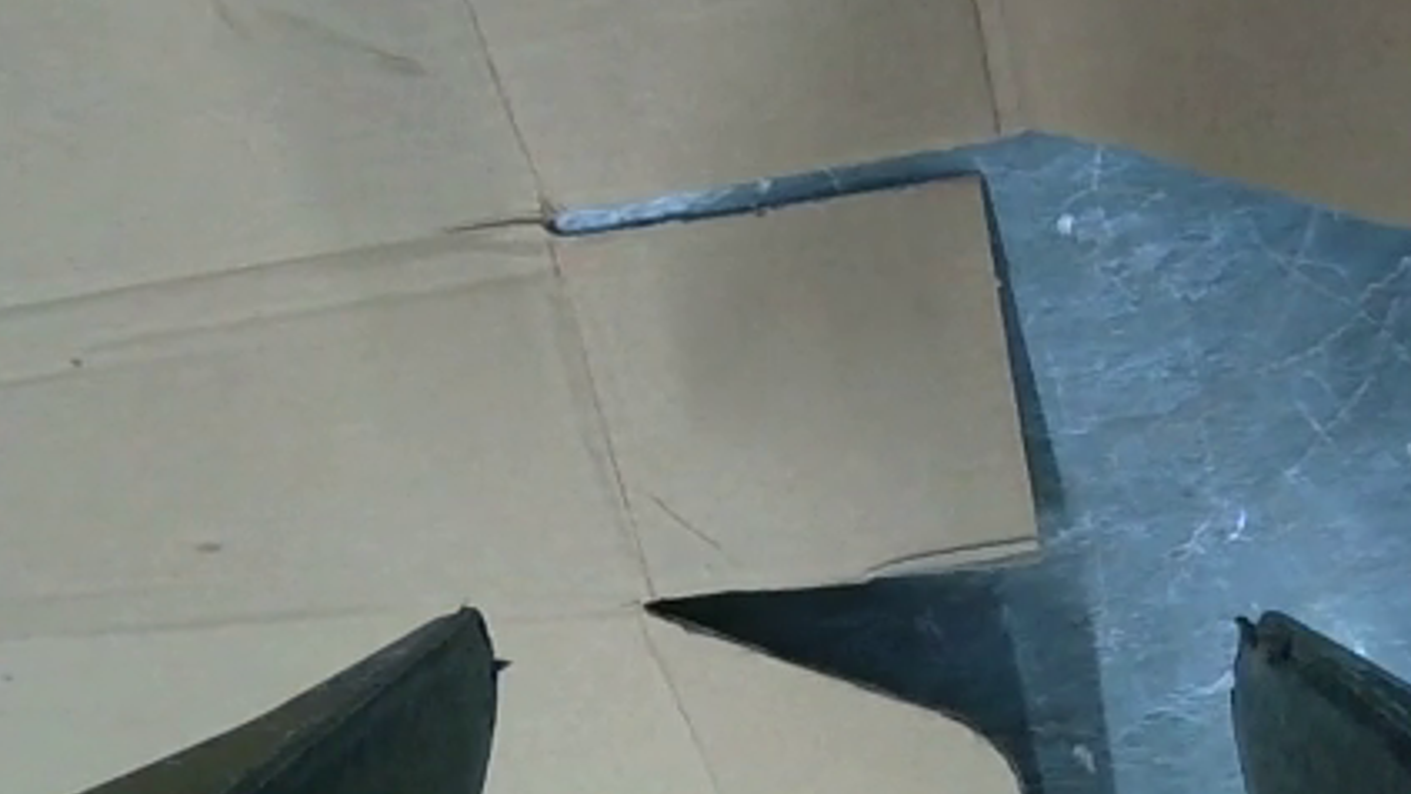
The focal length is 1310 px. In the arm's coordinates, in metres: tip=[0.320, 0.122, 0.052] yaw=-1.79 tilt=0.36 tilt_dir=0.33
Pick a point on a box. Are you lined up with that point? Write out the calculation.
Box: pixel (211, 98)
Where the gripper would land: (916, 464)
Error right in the image ≈ -0.094 m
Error up in the image ≈ 0.047 m
Image right, in the arm's axes = (cos(yaw), sin(yaw)) = (cos(-1.79), sin(-1.79)) = (-0.217, -0.976)
Image up, in the arm's axes = (-sin(yaw), cos(yaw)) = (0.976, -0.217)
Move = error right · image right + error up · image up = -0.094 · (-0.217, -0.976) + 0.047 · (0.976, -0.217) = (0.066, 0.082) m
Target = tip + move = (0.320, 0.122) + (0.066, 0.082) = (0.386, 0.204) m
Length of the move = √(0.066² + 0.082²) = 0.105 m
Lined up (within 0.02 m)? 0.105 ≥ 0.02, so no
